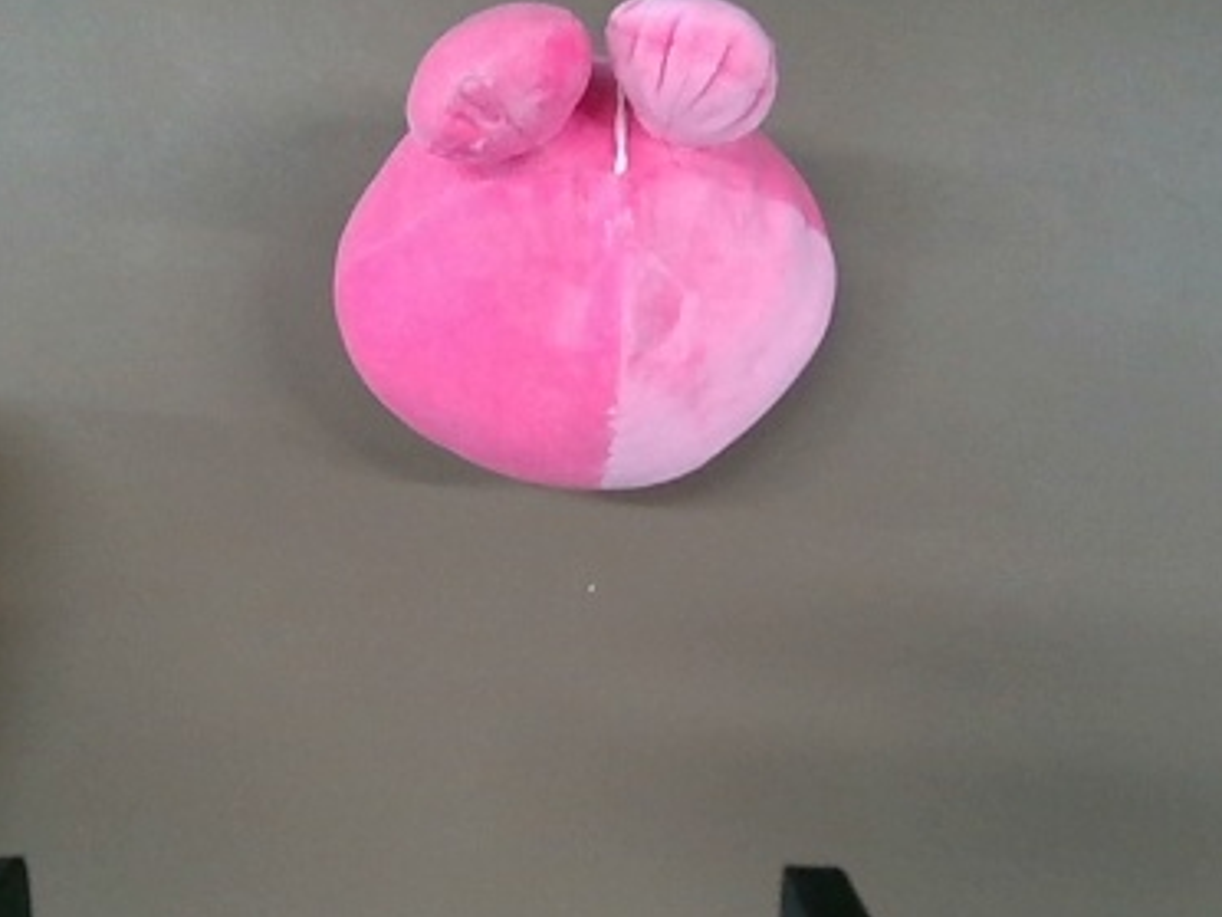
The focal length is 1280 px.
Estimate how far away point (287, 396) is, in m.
0.566
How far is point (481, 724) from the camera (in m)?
0.584
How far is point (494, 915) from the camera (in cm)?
59.5
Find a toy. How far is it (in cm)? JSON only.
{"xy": [586, 274], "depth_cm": 41.9}
